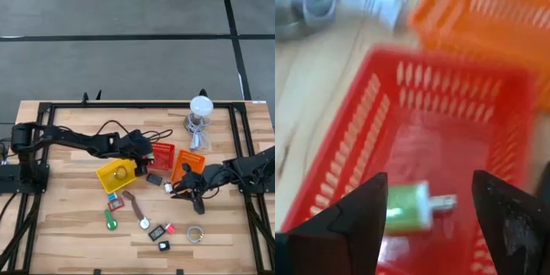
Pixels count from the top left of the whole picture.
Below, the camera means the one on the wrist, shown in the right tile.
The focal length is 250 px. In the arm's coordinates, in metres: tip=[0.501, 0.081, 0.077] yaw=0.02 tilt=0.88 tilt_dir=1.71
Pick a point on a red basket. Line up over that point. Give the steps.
Red basket: pixel (340, 175)
Going straight down, the gripper lands at: (439, 213)
Offset right in the picture ≈ -0.062 m
Offset up in the picture ≈ 0.022 m
Picture right, in the arm's axes = (cos(yaw), sin(yaw)) = (cos(0.02), sin(0.02)) = (1.000, 0.020)
Picture up, in the arm's axes = (-sin(yaw), cos(yaw)) = (-0.020, 1.000)
Move = offset right × picture right + offset up × picture up = -0.062 × (1.000, 0.020) + 0.022 × (-0.020, 1.000) = (-0.062, 0.021) m
Goal = tip + move = (0.501, 0.081) + (-0.062, 0.021) = (0.439, 0.102) m
Distance to move = √((-0.062)² + 0.021²) = 0.065 m
Already lined up (within 0.02 m)? 0.065 ≥ 0.02, so no
